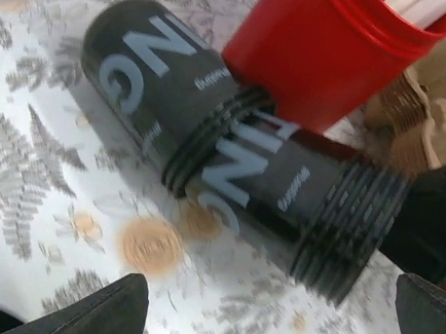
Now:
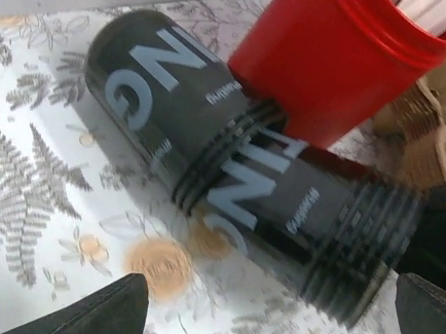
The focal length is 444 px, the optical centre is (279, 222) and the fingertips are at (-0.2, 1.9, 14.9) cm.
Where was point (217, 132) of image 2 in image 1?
[206, 116]
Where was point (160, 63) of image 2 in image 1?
[152, 49]
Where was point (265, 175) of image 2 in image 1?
[258, 154]
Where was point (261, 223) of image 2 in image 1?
[253, 202]
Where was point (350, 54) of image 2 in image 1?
[338, 45]
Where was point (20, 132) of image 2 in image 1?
[18, 112]
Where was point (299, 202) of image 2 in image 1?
[290, 181]
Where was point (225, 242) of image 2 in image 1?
[217, 221]
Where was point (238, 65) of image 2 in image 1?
[231, 54]
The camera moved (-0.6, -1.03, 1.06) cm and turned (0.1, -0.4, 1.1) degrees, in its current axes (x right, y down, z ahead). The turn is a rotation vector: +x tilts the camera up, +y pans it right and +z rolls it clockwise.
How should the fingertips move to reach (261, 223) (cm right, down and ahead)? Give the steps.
Match in image 1: (253, 202)
Lens distortion: small
Without the rotation = (253, 202) rotated by (-0.1, 0.4, -1.1) degrees = (256, 203)
Parallax in y = 203 - 223 = -20 px
Pixels from centre = 203 - 222 = -19 px
Depth = (focal length × move down - pixels from centre × move ahead) / parallax = (444 × (-1.03) - (-19) × 1.06) / (-20) = (-457.32 - (-20.14)) / (-20) = -437.18 / (-20) = 21.9 cm
Right of the camera = (x - centre x) × depth / focal length = (261 - 279) × 21.9 / 444 = -0.9 cm
Down from the camera = (y - centre y) × depth / focal length = (223 - 222) × 21.9 / 444 = 0.0 cm
Offset = (right, down, depth) - fingertips = (-0.9, 0.0, 21.9) - (-0.2, 1.9, 14.9) = (-0.7, -1.9, 7.0) cm
Would closing now pinch that exact spot? no
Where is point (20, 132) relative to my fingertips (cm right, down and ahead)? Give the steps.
Match in image 1: (18, 112)
Lens distortion: small
Without the rotation = (18, 112) rotated by (-0.1, 0.4, -1.1) degrees = (20, 118)
Parallax in y = 118 - 132 = -14 px
Pixels from centre = 118 - 222 = -104 px
Depth = (focal length × move down - pixels from centre × move ahead) / parallax = (444 × (-1.03) - (-104) × 1.06) / (-14) = (-457.32 - (-110.24)) / (-14) = -347.08 / (-14) = 24.8 cm
Right of the camera ≈ -14.7 cm
Down from the camera ≈ -5.1 cm
Offset = (right, down, depth) - fingertips = (-14.7, -5.1, 24.8) - (-0.2, 1.9, 14.9) = (-14.5, -7.0, 9.9) cm
Would closing now pinch that exact spot? no
